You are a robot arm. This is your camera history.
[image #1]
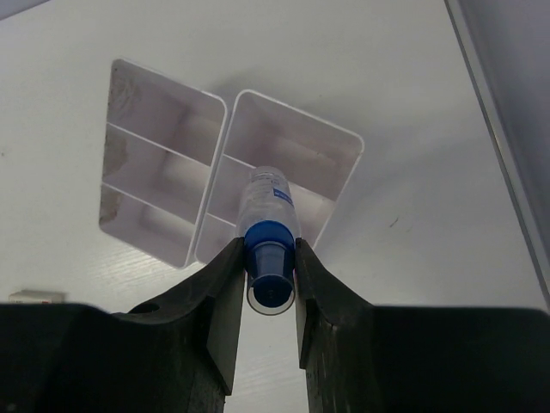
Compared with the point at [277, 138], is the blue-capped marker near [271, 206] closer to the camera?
yes
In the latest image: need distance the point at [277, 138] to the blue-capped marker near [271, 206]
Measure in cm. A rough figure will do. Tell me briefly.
Approximately 20 centimeters.
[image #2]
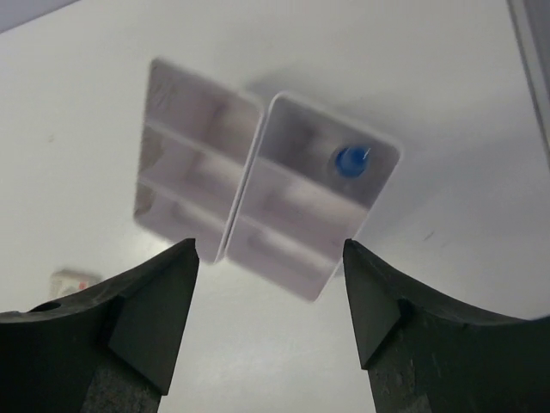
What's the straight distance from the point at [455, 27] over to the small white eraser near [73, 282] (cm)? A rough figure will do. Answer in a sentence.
The distance is about 50 centimeters.
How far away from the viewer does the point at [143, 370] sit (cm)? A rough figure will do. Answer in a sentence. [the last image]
It's about 9 centimeters away.
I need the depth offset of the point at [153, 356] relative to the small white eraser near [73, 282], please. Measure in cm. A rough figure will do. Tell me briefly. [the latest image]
Close to -30 centimeters.
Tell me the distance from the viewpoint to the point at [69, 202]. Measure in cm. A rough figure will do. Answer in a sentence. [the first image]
It's 38 centimeters away.
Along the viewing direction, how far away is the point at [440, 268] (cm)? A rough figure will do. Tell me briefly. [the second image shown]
Looks like 34 centimeters.
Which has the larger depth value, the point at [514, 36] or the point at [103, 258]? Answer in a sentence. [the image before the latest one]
I think the point at [103, 258].
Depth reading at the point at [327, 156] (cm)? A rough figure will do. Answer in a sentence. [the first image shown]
I'd say 35 centimeters.
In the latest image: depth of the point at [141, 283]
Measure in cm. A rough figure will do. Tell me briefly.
About 9 centimeters.
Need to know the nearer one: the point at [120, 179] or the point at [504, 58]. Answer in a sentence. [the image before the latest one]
The nearer one is the point at [120, 179].
